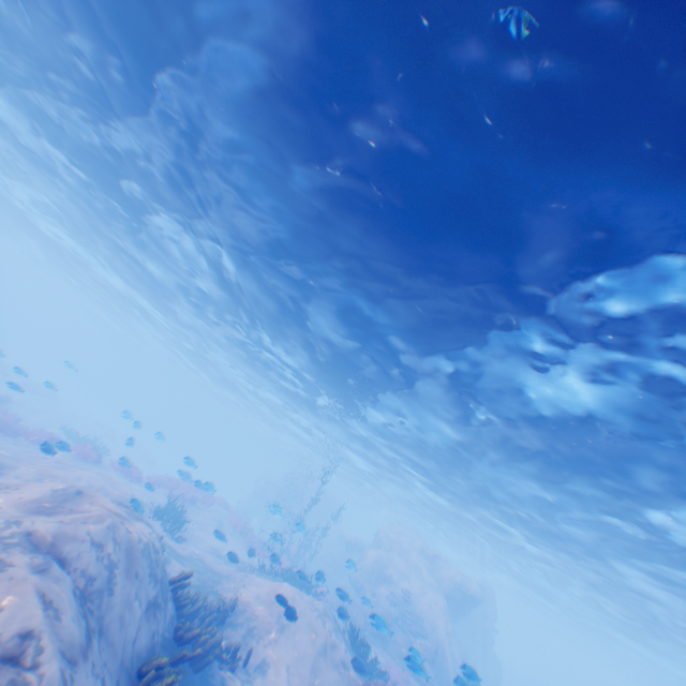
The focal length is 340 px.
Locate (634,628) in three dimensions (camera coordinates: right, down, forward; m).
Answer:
(24.17, 23.72, 28.48)

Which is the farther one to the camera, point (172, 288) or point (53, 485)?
point (172, 288)

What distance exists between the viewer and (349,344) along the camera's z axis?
16.7 metres

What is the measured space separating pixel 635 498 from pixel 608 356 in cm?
861

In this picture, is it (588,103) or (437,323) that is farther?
(437,323)

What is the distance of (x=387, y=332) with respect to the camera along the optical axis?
14.0 meters

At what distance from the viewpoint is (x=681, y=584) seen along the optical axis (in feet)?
56.3

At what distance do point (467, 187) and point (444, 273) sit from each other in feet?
8.99

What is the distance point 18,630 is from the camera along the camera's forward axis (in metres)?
3.72

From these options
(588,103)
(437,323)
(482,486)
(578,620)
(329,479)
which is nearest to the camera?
(588,103)

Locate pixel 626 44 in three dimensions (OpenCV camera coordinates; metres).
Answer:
(3.97, -4.18, 4.80)

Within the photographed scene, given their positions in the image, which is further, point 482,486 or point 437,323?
point 482,486

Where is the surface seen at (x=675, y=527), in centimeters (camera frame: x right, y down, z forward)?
(1310, 728, 1350)

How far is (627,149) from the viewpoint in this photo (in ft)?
18.5

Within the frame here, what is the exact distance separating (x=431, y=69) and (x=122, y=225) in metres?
21.2

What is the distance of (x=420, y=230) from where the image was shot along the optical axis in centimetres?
918

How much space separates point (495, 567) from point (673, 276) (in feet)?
152

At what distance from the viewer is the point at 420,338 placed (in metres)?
13.0

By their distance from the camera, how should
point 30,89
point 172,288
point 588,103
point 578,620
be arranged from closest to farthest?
point 588,103 < point 30,89 < point 172,288 < point 578,620

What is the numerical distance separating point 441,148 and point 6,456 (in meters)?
16.8

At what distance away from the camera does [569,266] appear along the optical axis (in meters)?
7.70

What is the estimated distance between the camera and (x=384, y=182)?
8.64m

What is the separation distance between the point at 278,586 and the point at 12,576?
12.3m
